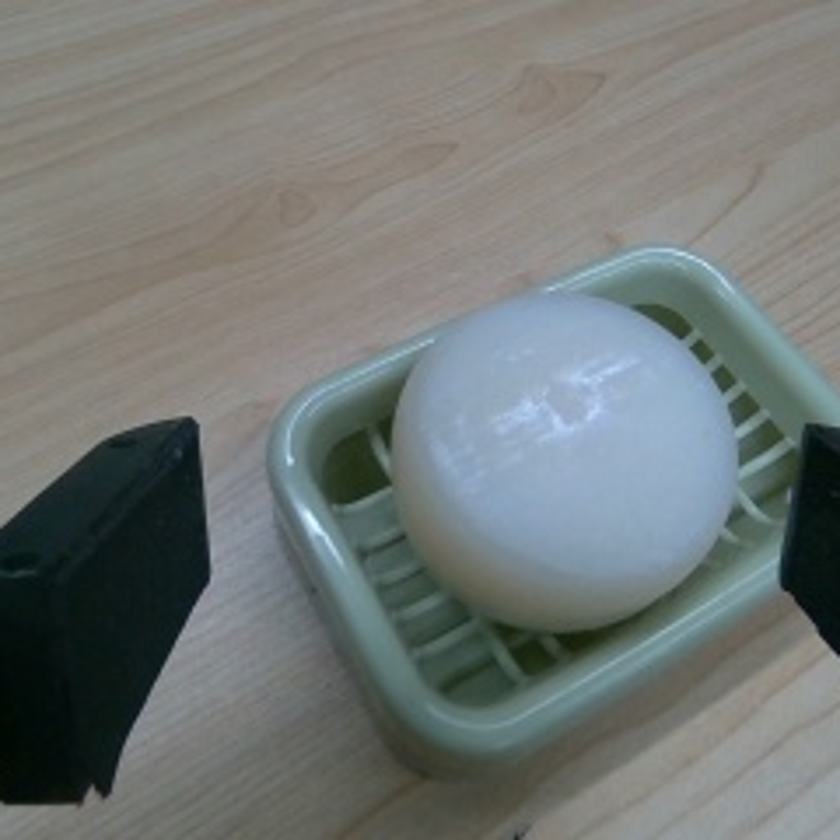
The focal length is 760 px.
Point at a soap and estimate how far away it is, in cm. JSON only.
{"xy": [561, 460], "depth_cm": 13.5}
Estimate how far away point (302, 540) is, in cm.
14.9
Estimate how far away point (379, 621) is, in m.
0.14
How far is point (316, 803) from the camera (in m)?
0.15
